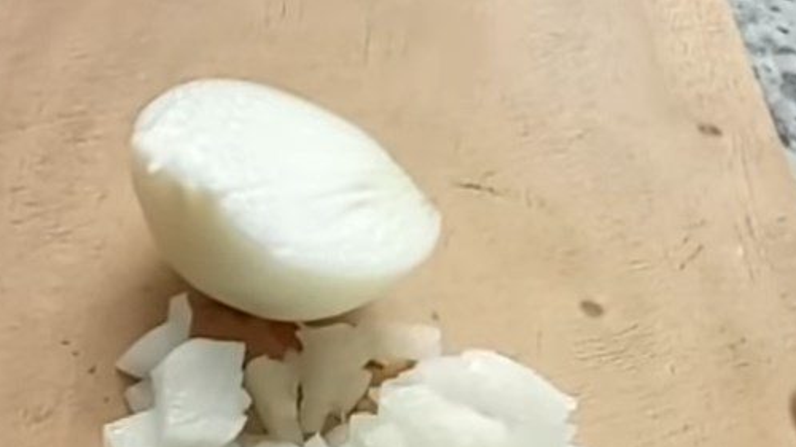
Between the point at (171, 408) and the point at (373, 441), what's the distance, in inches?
Somewhere around 1.7 in.

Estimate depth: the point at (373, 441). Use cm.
That's 71.6 cm.

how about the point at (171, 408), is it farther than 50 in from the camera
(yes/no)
no

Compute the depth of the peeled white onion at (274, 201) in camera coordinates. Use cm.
Somewhere near 72.2 cm.

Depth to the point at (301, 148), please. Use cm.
Depth: 73.6 cm.

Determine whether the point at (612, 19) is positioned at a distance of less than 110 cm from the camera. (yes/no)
yes

